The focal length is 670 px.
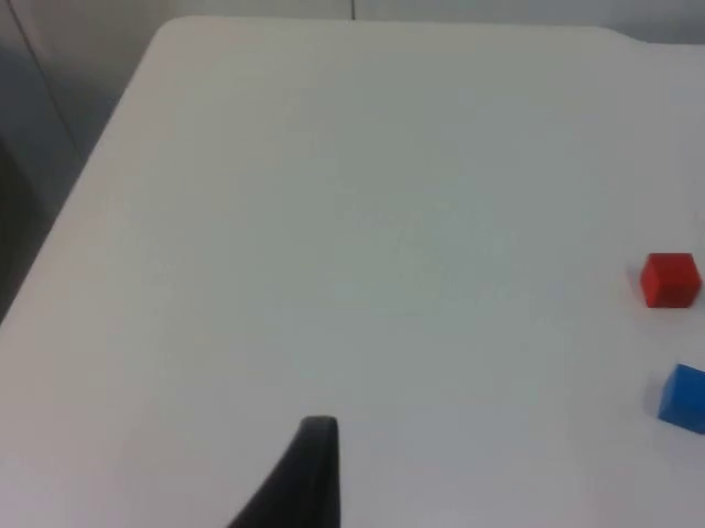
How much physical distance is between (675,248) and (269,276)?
0.31 metres

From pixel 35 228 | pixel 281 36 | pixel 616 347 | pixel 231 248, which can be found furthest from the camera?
pixel 35 228

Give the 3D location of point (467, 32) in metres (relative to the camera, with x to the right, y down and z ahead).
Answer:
(0.119, -0.262, 0.729)

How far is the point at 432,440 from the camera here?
0.42m

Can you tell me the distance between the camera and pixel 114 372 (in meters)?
0.46

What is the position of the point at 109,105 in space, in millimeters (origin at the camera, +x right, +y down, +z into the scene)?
(-317, -220, 873)

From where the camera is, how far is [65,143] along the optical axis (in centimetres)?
93.4

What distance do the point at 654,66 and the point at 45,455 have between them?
63.9 cm

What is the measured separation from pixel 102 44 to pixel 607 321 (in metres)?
0.65

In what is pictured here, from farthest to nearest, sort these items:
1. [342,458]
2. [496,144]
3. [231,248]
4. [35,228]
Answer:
1. [35,228]
2. [496,144]
3. [231,248]
4. [342,458]

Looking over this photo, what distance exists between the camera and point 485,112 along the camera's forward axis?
63.9 cm

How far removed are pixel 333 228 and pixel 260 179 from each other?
88mm

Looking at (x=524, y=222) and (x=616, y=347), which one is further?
(x=524, y=222)

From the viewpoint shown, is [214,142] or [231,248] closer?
[231,248]

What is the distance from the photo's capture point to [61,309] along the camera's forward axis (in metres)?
0.50

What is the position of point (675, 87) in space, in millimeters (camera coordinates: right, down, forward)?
(306, -182, 655)

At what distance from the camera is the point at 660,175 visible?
57.6cm

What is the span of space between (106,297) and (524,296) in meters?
0.31

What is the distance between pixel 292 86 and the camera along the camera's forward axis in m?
0.68

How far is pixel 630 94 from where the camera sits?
650mm

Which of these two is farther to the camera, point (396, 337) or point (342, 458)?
point (396, 337)

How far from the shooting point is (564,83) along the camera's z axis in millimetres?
665

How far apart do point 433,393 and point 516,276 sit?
0.12 metres
